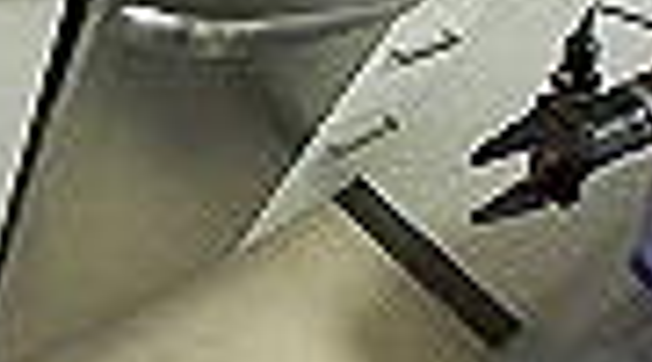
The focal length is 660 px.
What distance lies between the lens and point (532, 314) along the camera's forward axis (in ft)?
4.911

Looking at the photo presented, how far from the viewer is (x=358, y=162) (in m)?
1.637

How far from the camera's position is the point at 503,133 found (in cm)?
66.3

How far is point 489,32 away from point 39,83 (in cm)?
113.7

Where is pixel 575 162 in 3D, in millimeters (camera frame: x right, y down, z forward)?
(224, -18, 642)

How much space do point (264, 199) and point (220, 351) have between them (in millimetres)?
313

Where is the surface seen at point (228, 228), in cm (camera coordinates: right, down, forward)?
(-18.1, 8.7, 120.5)

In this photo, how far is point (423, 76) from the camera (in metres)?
1.453

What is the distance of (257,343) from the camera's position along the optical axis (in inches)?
52.92

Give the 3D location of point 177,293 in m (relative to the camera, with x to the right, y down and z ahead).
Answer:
(-0.305, 0.230, 1.333)

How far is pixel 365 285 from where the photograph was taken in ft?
5.346

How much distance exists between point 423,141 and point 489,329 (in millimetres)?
472

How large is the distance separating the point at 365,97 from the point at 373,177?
50.2cm

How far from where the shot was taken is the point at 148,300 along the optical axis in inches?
46.54

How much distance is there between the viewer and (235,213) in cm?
117.1

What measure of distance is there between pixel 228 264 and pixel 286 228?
0.228 m

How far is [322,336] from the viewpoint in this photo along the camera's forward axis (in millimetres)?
1448

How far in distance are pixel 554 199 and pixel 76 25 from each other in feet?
1.529
